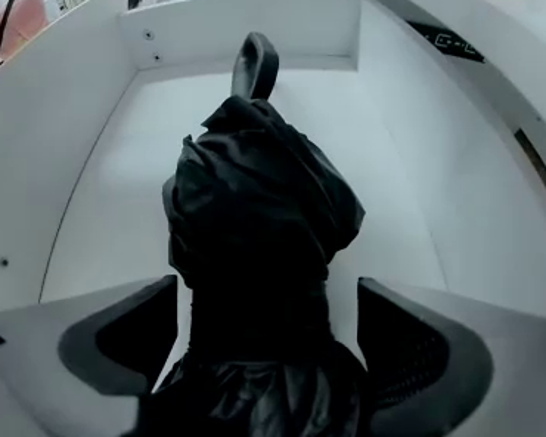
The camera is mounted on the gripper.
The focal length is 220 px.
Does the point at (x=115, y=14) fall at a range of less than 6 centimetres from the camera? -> No.
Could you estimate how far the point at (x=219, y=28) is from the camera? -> About 19.5 centimetres from the camera.
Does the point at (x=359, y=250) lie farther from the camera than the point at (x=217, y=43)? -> No.
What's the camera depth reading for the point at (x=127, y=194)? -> Looks like 16.4 centimetres.
